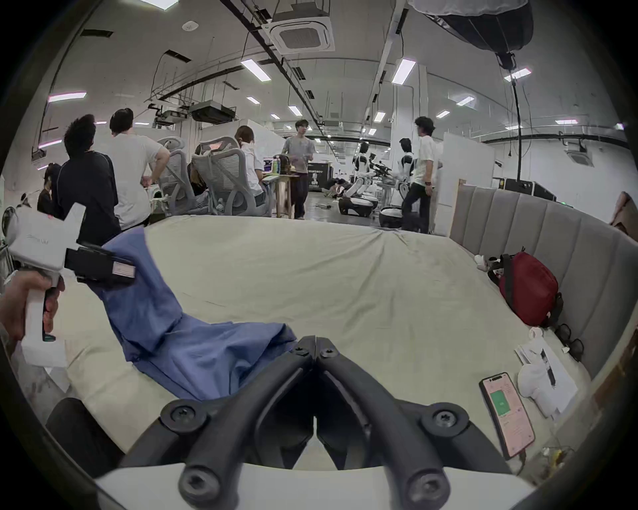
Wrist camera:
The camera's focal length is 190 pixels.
> Is the spot at 214,184 or the spot at 414,239 the nearer one?
The spot at 414,239.
> I'm wondering how far the spot at 214,184 is from the spot at 266,183.
47.7 cm.
> Depth of the spot at 293,374 from the viewer?
7.2 cm.
> does the spot at 266,183 exceed 87 cm in distance from the camera
Yes.
> Say whether the spot at 205,164 is located less than 200 cm from the camera that shot this.
Yes.
> distance from camera to the spot at 181,220?
102.0 cm.
> How far off is the spot at 312,358 from whoever took this picture?
8.6 cm.
> Let me check the distance from the spot at 312,358 to the spot at 293,374.
1.6 cm.
